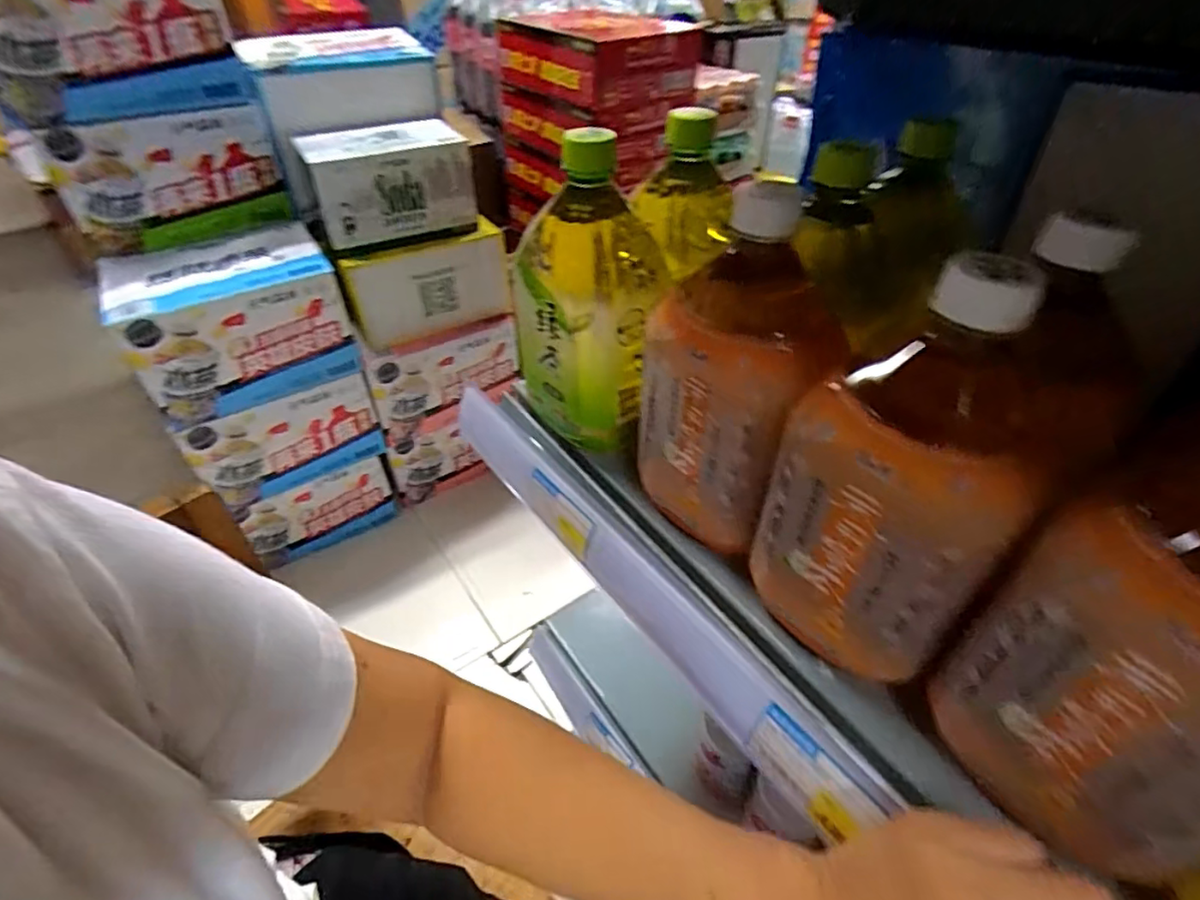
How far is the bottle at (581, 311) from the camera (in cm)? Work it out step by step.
Endpoints: (616, 135), (548, 426)
Real span: about 19.8 cm
Span in the image = sqrt((616 - 548)^2 + (426 - 135)^2) = 299 px
Focal length: about 600 px
Depth = focal length * real span / span in the image = 600 * 19.8 / 299 = 39.7 cm
